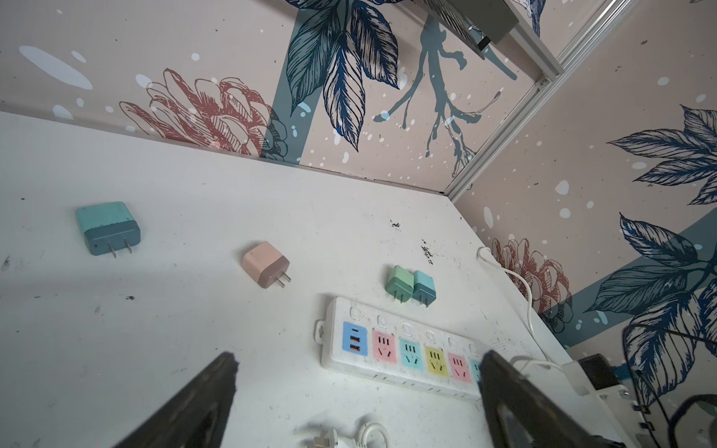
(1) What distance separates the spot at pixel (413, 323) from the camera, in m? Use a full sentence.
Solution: Along the camera's viewing axis, the spot at pixel (413, 323) is 0.378 meters out.
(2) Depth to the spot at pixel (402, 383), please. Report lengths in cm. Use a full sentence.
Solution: The spot at pixel (402, 383) appears at a camera distance of 32.6 centimeters.
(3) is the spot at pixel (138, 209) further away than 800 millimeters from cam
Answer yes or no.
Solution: No
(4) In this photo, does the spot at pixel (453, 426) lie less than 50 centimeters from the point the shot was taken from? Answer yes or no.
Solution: Yes
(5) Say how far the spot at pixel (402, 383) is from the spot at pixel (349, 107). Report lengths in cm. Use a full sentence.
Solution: The vector from the spot at pixel (402, 383) to the spot at pixel (349, 107) has a length of 48.6 centimeters.
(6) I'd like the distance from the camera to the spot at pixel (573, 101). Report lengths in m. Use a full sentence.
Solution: The depth of the spot at pixel (573, 101) is 0.639 meters.
